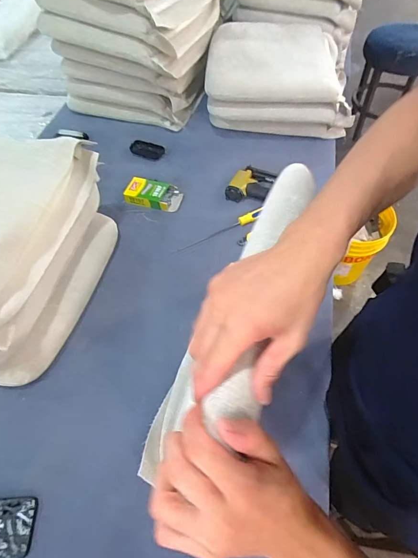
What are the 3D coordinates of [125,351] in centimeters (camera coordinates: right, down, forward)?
(-17.5, 15.0, 72.6)

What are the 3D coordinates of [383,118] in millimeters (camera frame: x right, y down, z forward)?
(195, -179, 366)

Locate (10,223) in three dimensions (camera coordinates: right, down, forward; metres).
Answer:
(-0.344, -0.098, 0.591)

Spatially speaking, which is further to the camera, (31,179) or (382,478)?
(31,179)

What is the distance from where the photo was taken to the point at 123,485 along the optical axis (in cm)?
59.3

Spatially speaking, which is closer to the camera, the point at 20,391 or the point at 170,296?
the point at 20,391

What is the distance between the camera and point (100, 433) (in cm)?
63.1

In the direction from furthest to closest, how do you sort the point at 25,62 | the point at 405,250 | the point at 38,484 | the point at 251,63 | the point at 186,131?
the point at 25,62, the point at 186,131, the point at 251,63, the point at 405,250, the point at 38,484

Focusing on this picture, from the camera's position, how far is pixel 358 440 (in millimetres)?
448

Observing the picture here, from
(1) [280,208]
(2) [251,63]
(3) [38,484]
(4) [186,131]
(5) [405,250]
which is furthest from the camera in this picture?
(4) [186,131]

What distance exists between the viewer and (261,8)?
124.7 cm

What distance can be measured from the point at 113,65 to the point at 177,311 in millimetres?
804

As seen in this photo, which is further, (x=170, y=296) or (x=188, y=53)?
(x=188, y=53)

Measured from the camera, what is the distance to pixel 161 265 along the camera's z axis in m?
0.842

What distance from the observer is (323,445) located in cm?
61.5

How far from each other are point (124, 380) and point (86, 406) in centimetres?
8.0

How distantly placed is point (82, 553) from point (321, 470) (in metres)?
0.407

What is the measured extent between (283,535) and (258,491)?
5.3 centimetres

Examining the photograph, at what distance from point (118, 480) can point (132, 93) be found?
42.03 inches

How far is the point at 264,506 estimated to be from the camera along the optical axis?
25.6 centimetres

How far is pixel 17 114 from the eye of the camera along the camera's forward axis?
5.097 ft

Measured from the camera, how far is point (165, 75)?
98.2cm

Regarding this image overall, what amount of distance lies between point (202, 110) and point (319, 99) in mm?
410
